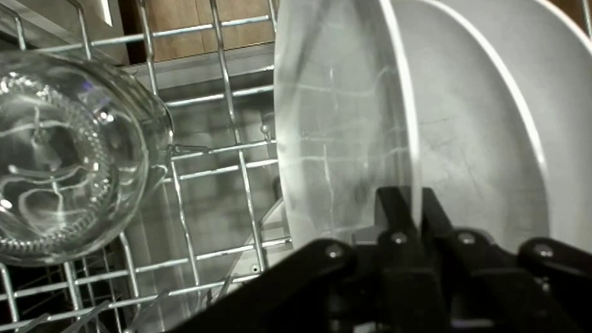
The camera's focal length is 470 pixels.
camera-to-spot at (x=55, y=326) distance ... 34cm.
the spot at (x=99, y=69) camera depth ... 18cm.
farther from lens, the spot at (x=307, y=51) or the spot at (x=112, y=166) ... The spot at (x=307, y=51).
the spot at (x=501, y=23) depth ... 20cm.
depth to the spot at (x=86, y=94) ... 17cm.
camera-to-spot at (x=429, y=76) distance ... 20cm.
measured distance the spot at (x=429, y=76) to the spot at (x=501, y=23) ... 4cm.
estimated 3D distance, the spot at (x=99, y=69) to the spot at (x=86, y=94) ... 2cm.
